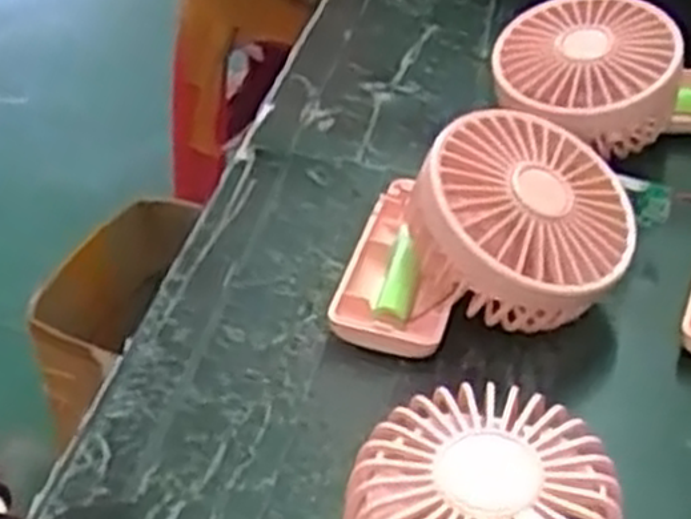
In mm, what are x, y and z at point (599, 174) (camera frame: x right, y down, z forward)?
(104, -35, 419)

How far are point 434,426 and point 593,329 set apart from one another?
4.55 inches

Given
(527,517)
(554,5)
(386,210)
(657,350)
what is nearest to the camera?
(527,517)

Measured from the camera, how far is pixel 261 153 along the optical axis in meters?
0.501

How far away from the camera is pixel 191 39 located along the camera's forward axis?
1.164 meters

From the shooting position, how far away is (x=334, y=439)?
37.8 cm

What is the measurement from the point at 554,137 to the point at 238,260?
0.472 feet

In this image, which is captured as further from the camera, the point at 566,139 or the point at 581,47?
the point at 581,47

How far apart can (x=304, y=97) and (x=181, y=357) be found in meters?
0.179

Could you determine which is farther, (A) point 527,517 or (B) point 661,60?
(B) point 661,60

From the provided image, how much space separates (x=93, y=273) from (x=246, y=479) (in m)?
0.768

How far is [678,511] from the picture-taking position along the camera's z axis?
34.7 cm

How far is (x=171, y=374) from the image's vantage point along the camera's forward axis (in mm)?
402

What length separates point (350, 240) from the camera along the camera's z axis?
0.459m

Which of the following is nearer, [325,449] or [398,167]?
[325,449]

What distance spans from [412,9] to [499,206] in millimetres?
246

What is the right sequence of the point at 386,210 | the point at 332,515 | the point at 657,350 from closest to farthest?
the point at 332,515 → the point at 657,350 → the point at 386,210

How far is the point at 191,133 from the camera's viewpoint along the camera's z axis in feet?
4.079

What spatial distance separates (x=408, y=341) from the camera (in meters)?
0.398

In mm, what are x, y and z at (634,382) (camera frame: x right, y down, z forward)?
(114, 49, 397)

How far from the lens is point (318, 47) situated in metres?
0.568

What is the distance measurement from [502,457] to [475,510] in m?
0.022

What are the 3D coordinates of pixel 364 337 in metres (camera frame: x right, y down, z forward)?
(0.007, 0.030, 0.403)
